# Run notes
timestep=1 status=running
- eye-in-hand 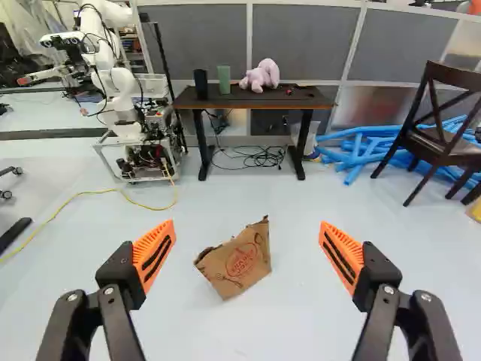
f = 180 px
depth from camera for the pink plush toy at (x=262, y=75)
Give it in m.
1.34
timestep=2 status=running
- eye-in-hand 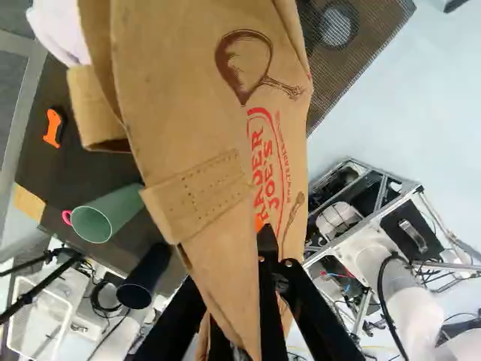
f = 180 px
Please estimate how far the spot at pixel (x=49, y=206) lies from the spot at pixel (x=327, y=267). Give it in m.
1.06
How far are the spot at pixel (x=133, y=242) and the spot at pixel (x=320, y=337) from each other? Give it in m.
0.65
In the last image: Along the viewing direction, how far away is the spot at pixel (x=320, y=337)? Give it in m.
0.09
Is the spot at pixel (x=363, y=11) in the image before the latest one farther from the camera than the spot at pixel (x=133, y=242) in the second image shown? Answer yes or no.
yes
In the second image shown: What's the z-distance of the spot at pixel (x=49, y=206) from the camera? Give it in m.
0.54
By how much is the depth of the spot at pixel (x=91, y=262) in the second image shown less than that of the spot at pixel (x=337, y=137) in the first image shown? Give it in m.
1.15
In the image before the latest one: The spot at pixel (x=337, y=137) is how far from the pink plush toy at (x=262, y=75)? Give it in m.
1.10
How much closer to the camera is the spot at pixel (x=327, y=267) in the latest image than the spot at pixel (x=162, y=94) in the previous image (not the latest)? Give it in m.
0.55
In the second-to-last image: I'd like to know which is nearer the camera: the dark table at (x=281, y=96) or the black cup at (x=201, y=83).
black cup
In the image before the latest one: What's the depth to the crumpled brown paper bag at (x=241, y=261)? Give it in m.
0.85
